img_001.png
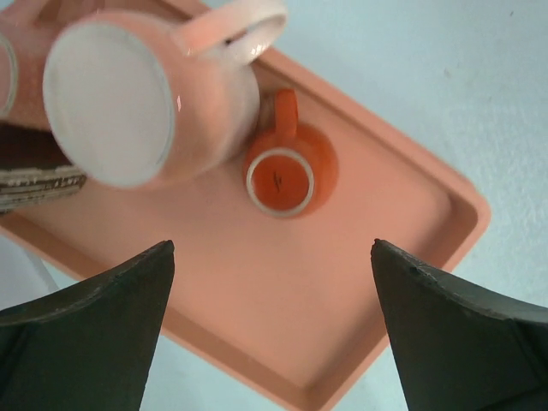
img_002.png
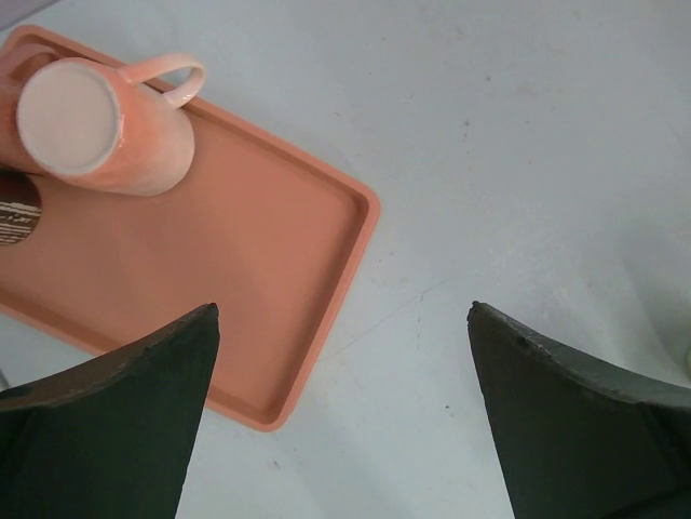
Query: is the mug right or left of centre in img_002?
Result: left
